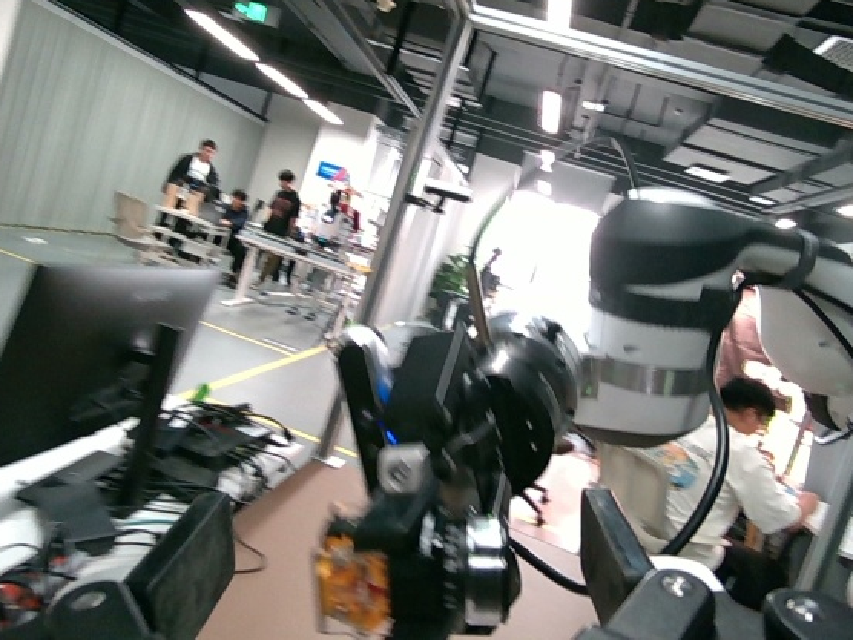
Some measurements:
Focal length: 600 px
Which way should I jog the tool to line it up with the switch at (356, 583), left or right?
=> Left, no doubt.
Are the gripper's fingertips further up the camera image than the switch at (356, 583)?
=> Yes.
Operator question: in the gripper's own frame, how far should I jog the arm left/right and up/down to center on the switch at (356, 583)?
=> It's 28 millimetres left and 70 millimetres down.
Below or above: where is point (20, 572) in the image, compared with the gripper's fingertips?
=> In the image, point (20, 572) is below the gripper's fingertips.
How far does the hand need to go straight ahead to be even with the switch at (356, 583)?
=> Approximately 72 millimetres.
